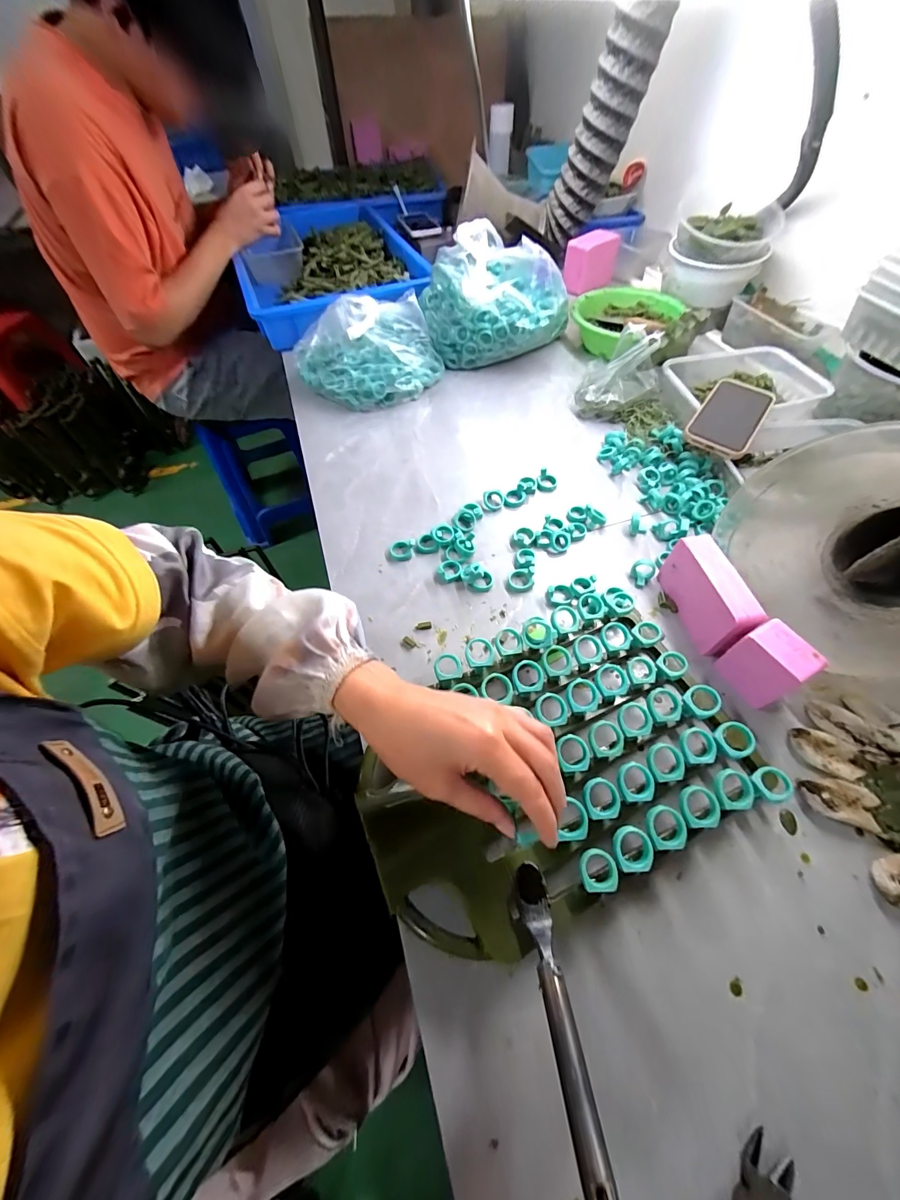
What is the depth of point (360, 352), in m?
0.63
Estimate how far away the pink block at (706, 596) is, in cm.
42.0
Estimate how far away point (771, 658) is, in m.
0.36
